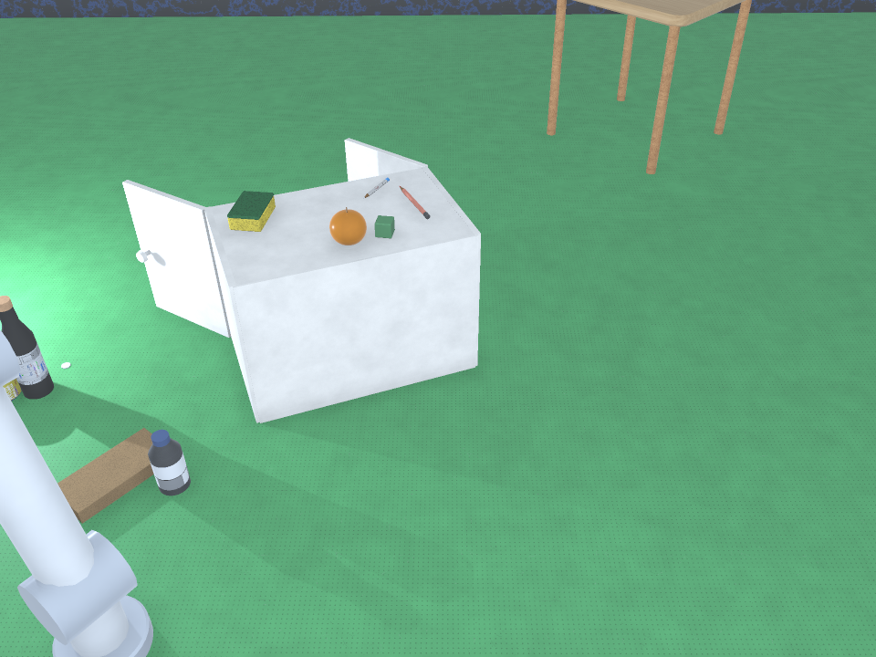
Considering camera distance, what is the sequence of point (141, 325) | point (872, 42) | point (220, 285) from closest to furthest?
point (220, 285) → point (141, 325) → point (872, 42)

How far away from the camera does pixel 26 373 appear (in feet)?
5.414

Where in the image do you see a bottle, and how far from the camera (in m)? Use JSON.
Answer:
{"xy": [26, 353], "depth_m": 1.628}

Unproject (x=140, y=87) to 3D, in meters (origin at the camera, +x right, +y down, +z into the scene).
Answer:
(-1.084, -0.878, 2.996)

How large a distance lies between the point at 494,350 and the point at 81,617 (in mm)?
977

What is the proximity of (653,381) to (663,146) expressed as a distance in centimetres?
112.8

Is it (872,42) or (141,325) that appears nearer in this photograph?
(141,325)

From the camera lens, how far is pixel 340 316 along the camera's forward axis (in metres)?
1.549

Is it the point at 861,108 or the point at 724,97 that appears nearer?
the point at 724,97

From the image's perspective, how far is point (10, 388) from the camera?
167.2 cm

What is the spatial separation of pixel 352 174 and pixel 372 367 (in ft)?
1.711

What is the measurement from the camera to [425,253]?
1.535m

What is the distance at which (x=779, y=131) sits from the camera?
8.704 ft

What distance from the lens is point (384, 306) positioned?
1573 mm

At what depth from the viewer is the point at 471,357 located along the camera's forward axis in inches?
68.37

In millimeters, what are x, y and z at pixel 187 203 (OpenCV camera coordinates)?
(-505, -253, 1662)

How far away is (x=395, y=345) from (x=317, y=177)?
971 millimetres

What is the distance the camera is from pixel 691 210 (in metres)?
2.268
